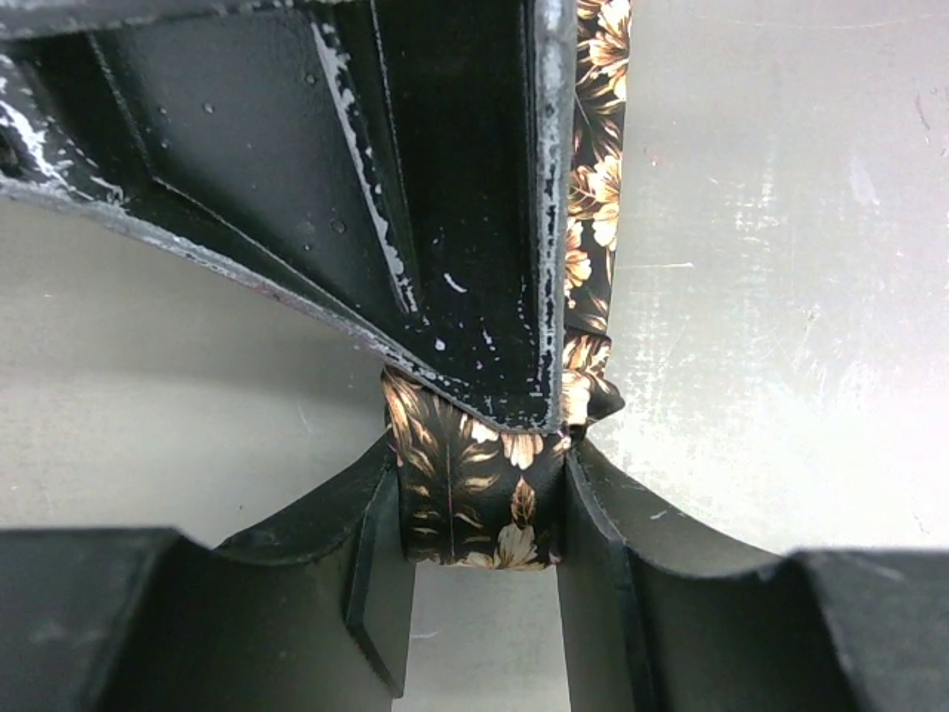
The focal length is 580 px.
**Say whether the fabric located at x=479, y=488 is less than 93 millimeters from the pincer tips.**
yep

